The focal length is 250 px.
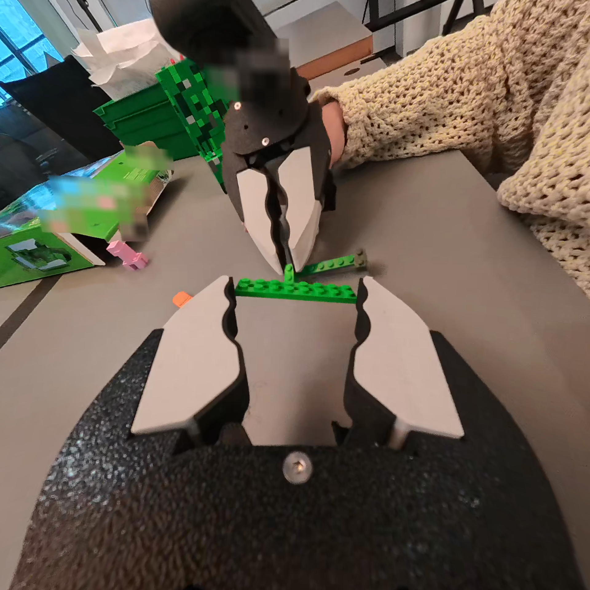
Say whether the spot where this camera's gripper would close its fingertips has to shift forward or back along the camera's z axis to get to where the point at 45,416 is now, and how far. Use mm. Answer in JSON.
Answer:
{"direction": "forward", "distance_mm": 73}

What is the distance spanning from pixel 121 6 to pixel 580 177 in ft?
15.571

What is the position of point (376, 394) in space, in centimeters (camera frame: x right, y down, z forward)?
(2.2, 2.7, 6.8)

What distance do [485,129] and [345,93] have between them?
146mm

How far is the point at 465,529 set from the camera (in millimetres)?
42

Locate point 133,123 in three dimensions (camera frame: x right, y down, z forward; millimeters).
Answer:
(-333, -355, 511)

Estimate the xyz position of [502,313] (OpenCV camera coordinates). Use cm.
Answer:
(12.7, 1.2, 15.1)

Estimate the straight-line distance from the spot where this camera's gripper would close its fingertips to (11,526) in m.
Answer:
0.252

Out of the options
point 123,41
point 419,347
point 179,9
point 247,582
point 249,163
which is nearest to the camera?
point 247,582

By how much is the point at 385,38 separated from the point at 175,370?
433.8 centimetres

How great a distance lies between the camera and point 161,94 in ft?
1.460

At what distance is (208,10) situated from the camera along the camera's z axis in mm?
122

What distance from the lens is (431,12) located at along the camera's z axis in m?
2.542

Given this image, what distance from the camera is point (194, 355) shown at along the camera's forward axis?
0.079m

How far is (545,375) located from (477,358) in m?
0.028

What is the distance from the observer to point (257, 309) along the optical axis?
0.709ft

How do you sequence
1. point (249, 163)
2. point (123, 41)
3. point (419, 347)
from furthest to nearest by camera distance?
point (123, 41), point (249, 163), point (419, 347)

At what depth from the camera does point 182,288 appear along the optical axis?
10.54 inches

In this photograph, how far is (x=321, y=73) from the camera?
615 millimetres

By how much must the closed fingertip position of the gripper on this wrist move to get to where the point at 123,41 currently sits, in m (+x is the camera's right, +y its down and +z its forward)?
(-0.271, -0.393, 0.248)

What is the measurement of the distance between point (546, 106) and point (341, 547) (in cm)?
32.4

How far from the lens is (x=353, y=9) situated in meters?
2.775

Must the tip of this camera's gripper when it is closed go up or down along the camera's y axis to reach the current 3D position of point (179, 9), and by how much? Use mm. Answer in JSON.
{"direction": "up", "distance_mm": 132}

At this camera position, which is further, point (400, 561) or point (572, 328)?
point (572, 328)

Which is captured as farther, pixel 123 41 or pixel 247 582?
pixel 123 41

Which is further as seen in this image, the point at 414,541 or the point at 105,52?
the point at 105,52

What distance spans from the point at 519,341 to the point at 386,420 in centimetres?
12.7
